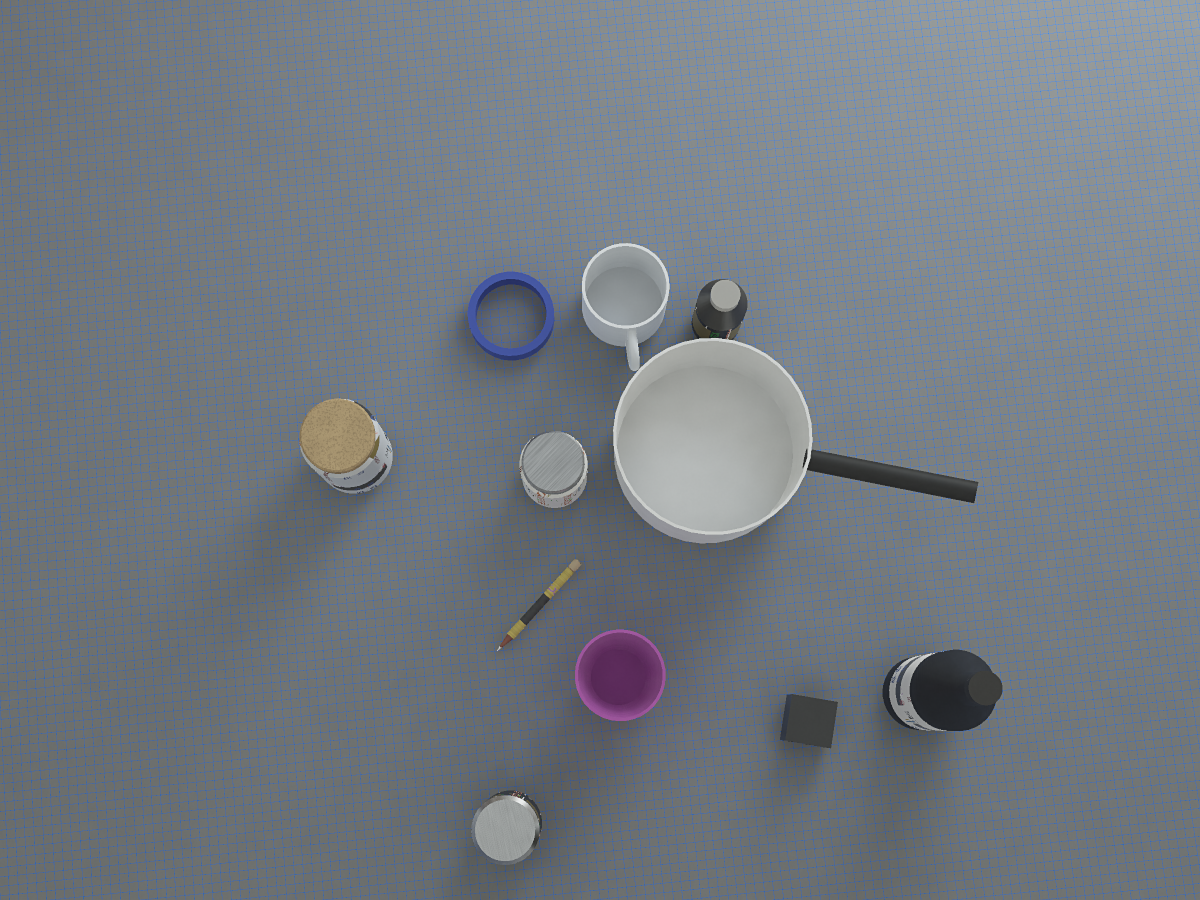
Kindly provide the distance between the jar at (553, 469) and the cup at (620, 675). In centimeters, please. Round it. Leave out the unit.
24
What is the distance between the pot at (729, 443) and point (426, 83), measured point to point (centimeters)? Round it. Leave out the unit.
52
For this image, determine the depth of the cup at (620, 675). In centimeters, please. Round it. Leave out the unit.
180
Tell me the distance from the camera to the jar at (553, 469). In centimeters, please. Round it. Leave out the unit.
173
